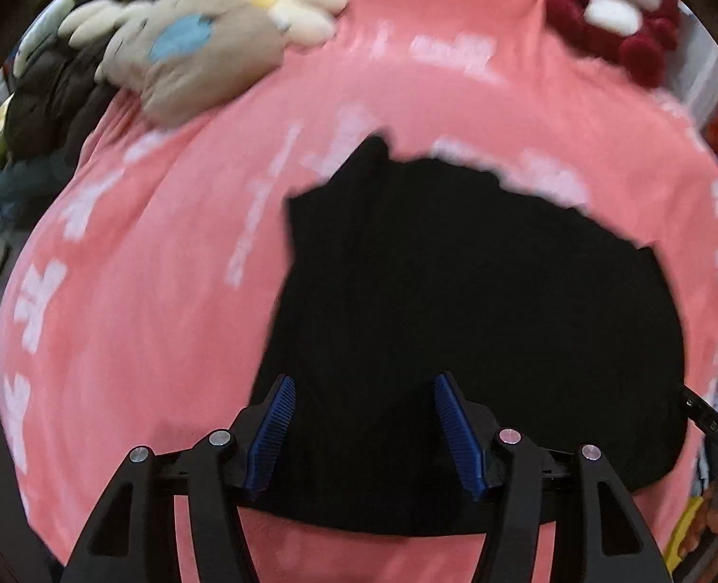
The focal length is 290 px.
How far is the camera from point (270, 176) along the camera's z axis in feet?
0.76

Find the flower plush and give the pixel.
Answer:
(307,21)

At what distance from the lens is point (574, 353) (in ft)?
0.48

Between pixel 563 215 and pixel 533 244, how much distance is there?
0.191ft

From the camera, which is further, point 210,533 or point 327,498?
point 327,498

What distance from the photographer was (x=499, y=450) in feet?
0.22

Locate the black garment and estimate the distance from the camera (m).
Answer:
(459, 296), 0.164 m

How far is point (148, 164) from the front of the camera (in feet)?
0.95

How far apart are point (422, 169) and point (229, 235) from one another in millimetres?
154

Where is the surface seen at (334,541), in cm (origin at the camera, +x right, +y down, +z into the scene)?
(-1.4, 13.0, 11.3)

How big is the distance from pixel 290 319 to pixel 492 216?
154mm

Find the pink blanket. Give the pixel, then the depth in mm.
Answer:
(126, 296), 186 mm

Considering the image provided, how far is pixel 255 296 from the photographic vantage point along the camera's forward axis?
175 mm

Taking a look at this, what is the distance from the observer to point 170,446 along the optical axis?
13.3 centimetres

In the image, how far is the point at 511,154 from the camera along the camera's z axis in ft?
0.90

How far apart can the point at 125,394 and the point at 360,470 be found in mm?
166

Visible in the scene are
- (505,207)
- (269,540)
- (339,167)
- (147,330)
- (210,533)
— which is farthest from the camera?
(339,167)

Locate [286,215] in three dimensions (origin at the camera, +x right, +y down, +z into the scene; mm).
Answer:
(-53, -55, 205)

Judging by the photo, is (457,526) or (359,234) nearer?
(457,526)

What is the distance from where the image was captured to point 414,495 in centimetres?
11.9
